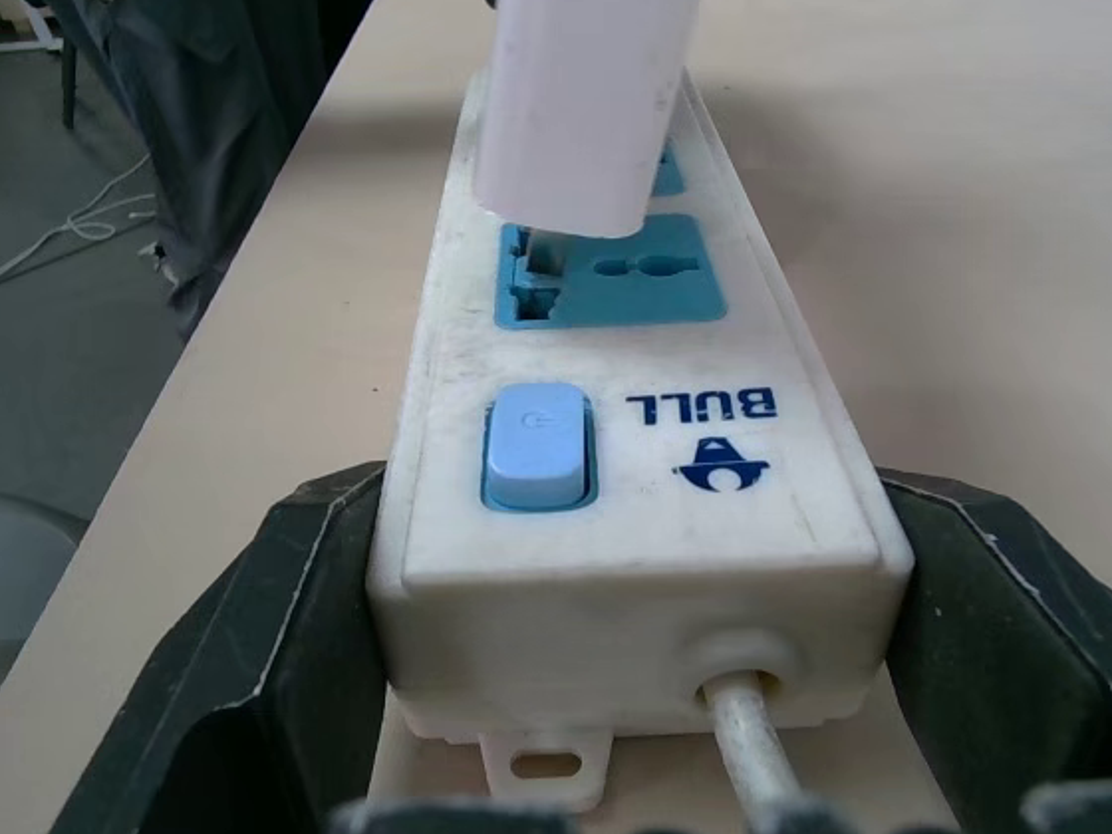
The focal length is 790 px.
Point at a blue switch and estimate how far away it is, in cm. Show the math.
Pixel: (539, 445)
Edge pixels: (485, 447), (592, 447)
Size in pixels = 592 - 485 = 107 px
Actual size ≈ 1.1 cm
Depth = focal length × actual size / size in pixels = 790 × 1.1 / 107 = 8.1 cm
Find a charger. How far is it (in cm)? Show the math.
Pixel: (584, 80)
Edge pixels: (489, 66), (678, 91)
Size in pixels = √((678 - 489)² + (91 - 66)²) = 191 px
Actual size ≈ 2.1 cm
Depth = focal length × actual size / size in pixels = 790 × 2.1 / 191 = 8.7 cm
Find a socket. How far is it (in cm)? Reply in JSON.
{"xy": [612, 273], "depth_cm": 11.7}
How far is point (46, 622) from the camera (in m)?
0.126
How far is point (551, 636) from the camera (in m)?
0.079
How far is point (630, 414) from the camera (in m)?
0.091
